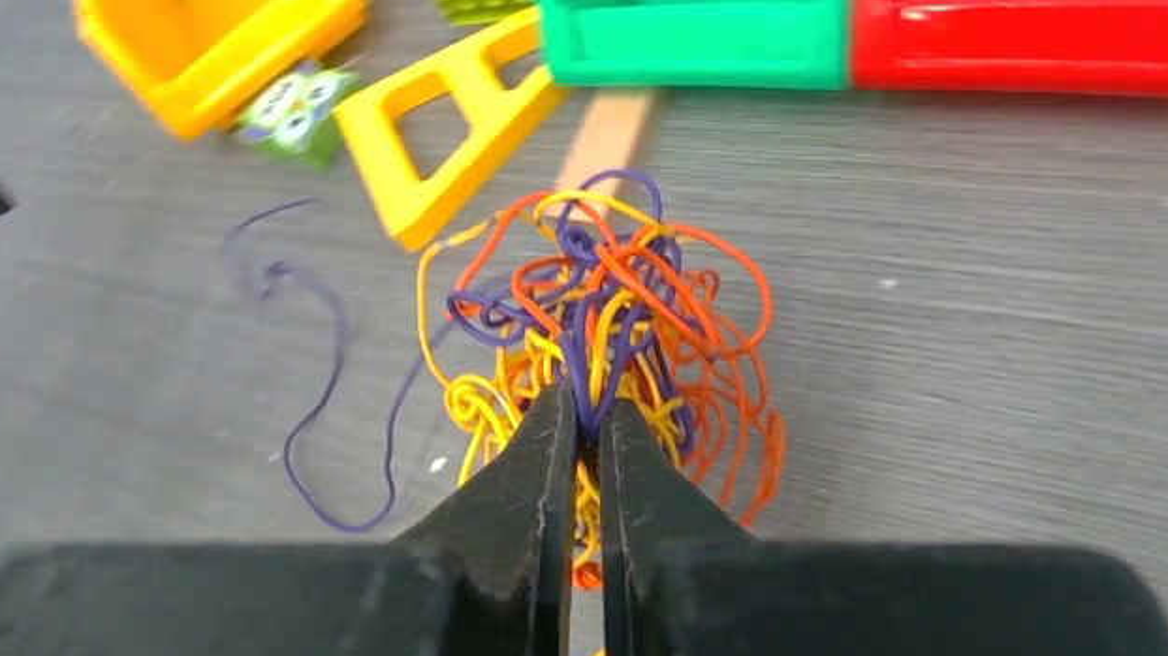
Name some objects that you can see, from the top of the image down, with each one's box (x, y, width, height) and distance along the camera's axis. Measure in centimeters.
1. yellow plastic bracket: [335, 8, 231, 244], 34.7 cm
2. green cube: [235, 62, 122, 109], 39.8 cm
3. wooden block: [555, 88, 105, 107], 32.6 cm

